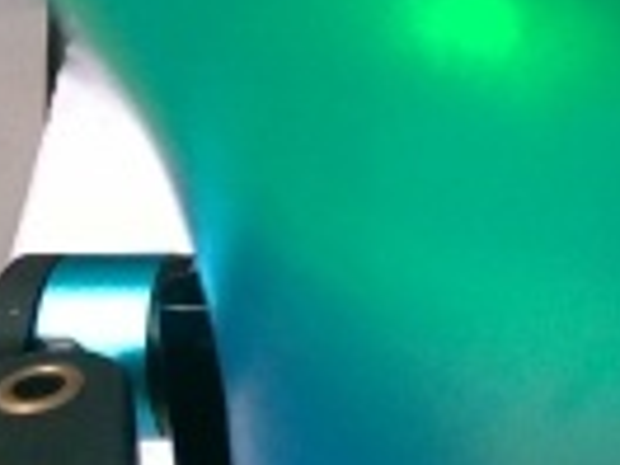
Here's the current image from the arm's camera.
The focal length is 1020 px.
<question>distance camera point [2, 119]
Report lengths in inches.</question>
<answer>53.8 in</answer>
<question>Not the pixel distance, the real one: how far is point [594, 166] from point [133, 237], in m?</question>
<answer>0.249 m</answer>
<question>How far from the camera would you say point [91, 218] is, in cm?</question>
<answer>29.7 cm</answer>
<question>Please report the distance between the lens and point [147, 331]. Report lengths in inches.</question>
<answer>3.5 in</answer>
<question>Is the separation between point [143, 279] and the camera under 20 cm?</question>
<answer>Yes</answer>
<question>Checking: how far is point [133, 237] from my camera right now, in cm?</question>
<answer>28.9 cm</answer>
